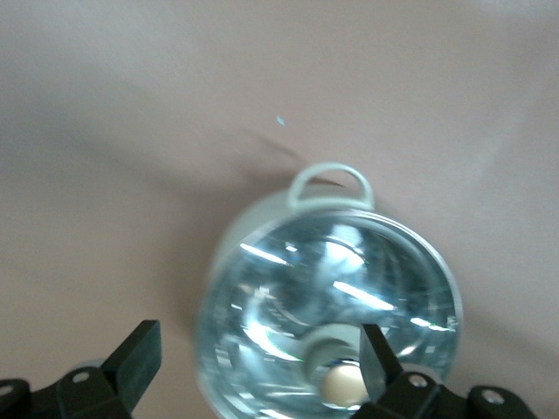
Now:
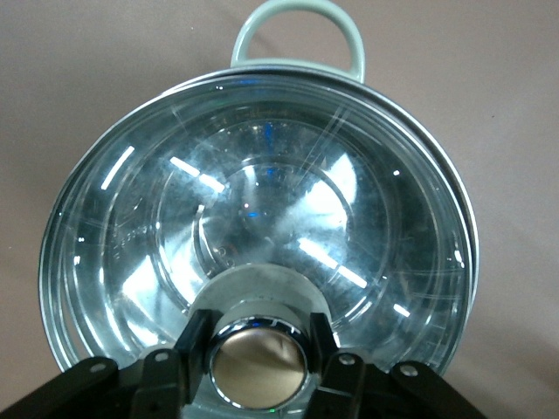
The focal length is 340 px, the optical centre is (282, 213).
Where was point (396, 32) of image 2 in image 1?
[383, 134]
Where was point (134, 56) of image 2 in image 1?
[199, 177]
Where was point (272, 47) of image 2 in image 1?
[296, 157]
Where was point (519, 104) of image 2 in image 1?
[477, 169]
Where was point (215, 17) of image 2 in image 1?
[253, 143]
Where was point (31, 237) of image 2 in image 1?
[135, 313]
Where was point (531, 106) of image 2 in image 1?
[486, 170]
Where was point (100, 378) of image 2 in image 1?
on the gripper
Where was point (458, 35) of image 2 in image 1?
[427, 130]
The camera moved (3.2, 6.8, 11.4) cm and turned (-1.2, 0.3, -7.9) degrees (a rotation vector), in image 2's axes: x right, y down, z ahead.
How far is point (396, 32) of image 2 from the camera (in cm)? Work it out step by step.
Match in image 1: (383, 134)
Lens distortion: small
Corrected for the turn = (383, 134) rotated by (1.2, -0.3, 7.9) degrees = (392, 141)
Shift in y = 141 - 32 = 109 px
Pixels from centre = 141 - 213 = -72 px
Depth = (focal length · move down - pixels from centre · move ahead) / shift = (340 · 6.8 - (-72) · 11.4) / 109 = (2312 - (-820.8)) / 109 = 3132.8 / 109 = 28.7 cm
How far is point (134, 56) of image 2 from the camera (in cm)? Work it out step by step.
Match in image 1: (199, 177)
Lens distortion: small
Corrected for the turn = (199, 177) rotated by (1.2, -0.3, 7.9) degrees = (203, 159)
Shift in y = 159 - 56 = 103 px
Pixels from centre = 159 - 213 = -54 px
Depth = (focal length · move down - pixels from centre · move ahead) / shift = (340 · 6.8 - (-54) · 11.4) / 103 = (2312 - (-615.6)) / 103 = 2927.6 / 103 = 28.4 cm
